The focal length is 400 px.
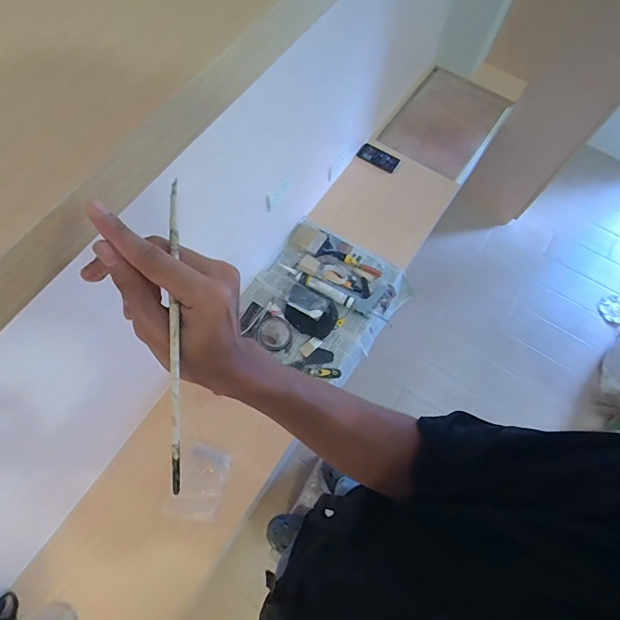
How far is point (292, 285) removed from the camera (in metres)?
1.335

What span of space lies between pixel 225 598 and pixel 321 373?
3.784 feet

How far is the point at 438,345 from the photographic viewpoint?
81.44 inches

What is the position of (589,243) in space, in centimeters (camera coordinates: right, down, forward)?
(162.3, -38.8, 231.8)

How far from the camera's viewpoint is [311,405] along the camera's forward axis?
1.118 feet

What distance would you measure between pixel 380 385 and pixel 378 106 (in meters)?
1.263

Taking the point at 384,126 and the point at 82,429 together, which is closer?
the point at 82,429

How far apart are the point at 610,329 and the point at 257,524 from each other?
6.586ft

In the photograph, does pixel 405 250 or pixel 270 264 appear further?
pixel 405 250

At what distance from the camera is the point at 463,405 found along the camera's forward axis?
6.537ft

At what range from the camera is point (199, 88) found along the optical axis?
26.4 centimetres

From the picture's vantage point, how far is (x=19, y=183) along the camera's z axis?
226 millimetres

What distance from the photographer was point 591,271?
7.314 feet

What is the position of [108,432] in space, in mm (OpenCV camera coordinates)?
(-604, 368, 1196)

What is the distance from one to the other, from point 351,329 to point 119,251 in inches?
43.46

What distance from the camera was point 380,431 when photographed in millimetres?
367

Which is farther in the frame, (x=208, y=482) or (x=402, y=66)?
(x=402, y=66)

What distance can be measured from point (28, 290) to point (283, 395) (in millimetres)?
191

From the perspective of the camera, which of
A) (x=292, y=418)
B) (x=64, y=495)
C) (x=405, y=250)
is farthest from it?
(x=405, y=250)

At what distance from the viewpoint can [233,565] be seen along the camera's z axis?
1706 mm

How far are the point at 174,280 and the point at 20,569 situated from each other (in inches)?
49.40

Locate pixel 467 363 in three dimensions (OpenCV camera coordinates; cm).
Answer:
(80.8, 27.4, 205.0)

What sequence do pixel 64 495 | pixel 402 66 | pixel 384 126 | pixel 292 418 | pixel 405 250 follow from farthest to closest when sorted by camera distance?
pixel 405 250
pixel 384 126
pixel 402 66
pixel 64 495
pixel 292 418
